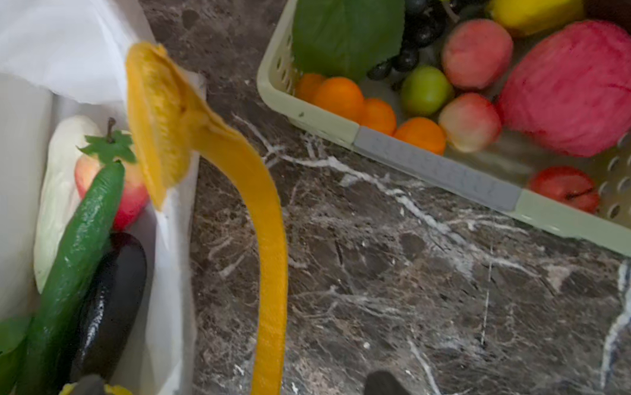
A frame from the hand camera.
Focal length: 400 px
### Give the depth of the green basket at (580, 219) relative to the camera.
21.0cm

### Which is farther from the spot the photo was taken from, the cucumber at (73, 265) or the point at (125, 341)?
The point at (125, 341)

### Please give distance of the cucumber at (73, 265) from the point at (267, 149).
15.7cm

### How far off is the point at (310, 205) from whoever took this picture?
30.2cm

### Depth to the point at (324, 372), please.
28.8cm

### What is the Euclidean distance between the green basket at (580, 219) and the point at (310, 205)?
15.3cm

